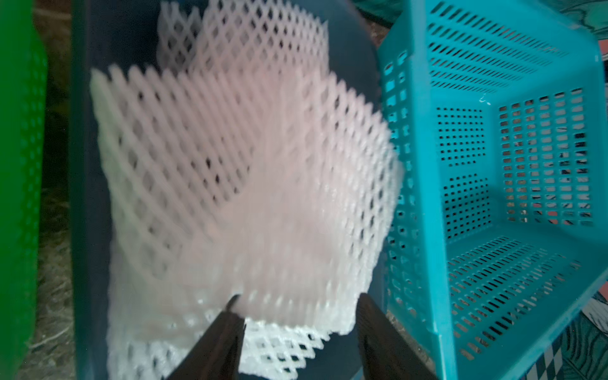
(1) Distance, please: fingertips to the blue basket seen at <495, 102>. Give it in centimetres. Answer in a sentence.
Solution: The gap between the jaw tips and the blue basket seen at <495, 102> is about 42.0 centimeters.
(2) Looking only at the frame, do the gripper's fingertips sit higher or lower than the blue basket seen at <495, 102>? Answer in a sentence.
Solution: The gripper's fingertips are lower in the frame.
